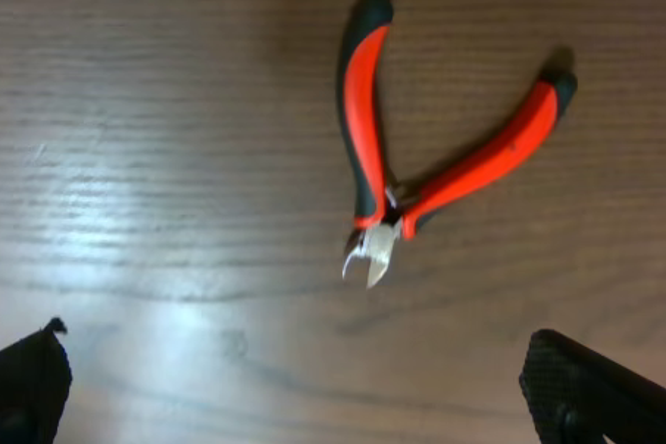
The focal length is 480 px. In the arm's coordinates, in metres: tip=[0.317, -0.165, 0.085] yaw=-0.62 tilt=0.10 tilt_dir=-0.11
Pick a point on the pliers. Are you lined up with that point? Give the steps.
Pliers: pixel (388, 219)
Spot straight below the gripper: (270, 189)
Gap right in the image ≈ 0.046 m
Gap up in the image ≈ -0.011 m
Image right, in the arm's axes = (cos(yaw), sin(yaw)) = (cos(-0.62), sin(-0.62)) = (0.814, -0.581)
Image up, in the arm's axes = (-sin(yaw), cos(yaw)) = (0.581, 0.814)
Move = gap right · image right + gap up · image up = 0.046 · (0.814, -0.581) + (-0.011) · (0.581, 0.814) = (0.031, -0.036) m
New position = tip + move = (0.317, -0.165) + (0.031, -0.036) = (0.348, -0.201) m
Distance to move = √(0.031² + (-0.036)²) = 0.048 m
Lined up (within 0.02 m)? 0.048 ≥ 0.02, so no
